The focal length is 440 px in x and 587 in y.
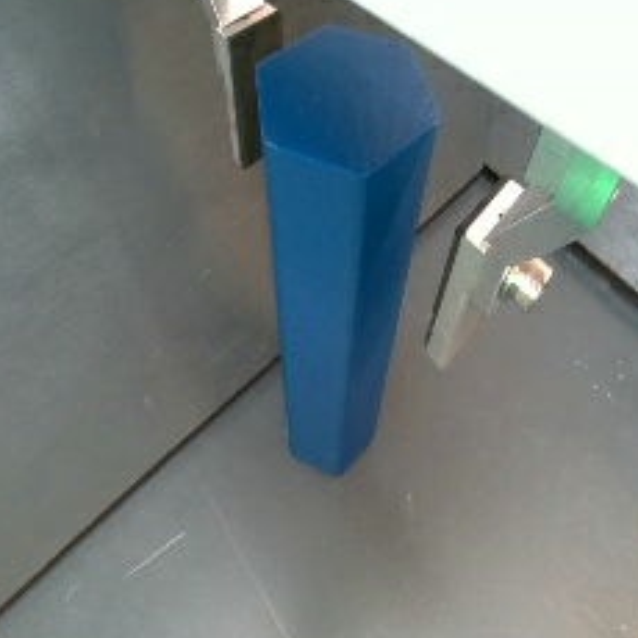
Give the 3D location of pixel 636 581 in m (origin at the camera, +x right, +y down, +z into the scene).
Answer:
(0.147, 0.091, 0.202)

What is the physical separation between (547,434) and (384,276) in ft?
0.488

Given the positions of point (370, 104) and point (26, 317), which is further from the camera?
point (26, 317)

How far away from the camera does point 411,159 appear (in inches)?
4.77

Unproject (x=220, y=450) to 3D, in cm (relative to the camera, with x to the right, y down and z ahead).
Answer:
(-5.2, 5.2, 22.7)

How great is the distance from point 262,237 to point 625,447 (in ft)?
0.691

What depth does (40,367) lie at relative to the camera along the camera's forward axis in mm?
187

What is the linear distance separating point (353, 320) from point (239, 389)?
112mm

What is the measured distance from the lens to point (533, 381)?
0.247 m

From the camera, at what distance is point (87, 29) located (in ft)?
0.610

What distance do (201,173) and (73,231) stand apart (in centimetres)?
6.1

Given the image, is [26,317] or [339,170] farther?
[26,317]

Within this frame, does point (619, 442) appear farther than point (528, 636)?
Yes

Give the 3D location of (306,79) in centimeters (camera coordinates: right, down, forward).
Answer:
(-0.4, -5.3, 12.7)

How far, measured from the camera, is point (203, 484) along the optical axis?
0.721ft

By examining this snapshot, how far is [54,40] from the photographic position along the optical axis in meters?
0.180

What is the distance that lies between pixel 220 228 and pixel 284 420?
3.27 inches

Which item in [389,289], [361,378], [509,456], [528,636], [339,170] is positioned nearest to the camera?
[339,170]

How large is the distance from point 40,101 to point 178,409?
0.120 metres

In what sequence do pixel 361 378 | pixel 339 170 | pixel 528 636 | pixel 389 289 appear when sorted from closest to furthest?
pixel 339 170 < pixel 389 289 < pixel 361 378 < pixel 528 636

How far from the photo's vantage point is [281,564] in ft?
0.669

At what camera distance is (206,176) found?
216mm

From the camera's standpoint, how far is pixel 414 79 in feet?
0.427
